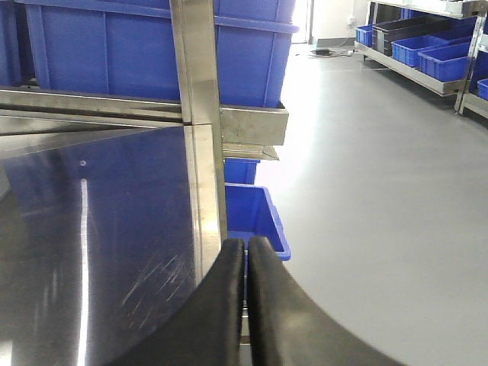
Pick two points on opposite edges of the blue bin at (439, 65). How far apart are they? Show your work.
True span ≈ 37.2 cm
Edge pixels: (420, 69), (468, 60)
Span in the image = √((468 − 420)² + (69 − 60)²) = 49 px
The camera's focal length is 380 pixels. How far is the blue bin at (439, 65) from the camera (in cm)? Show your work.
Distance from the camera = focal length × true span ÷ span in the image = 380 × 37.2 ÷ 49 = 288.5 cm
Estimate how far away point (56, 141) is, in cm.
58.8
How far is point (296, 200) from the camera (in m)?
1.874
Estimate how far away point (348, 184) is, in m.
2.009
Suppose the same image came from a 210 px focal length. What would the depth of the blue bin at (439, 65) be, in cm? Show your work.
Distance from the camera = focal length × true span ÷ span in the image = 210 × 37.2 ÷ 49 = 159.4 cm
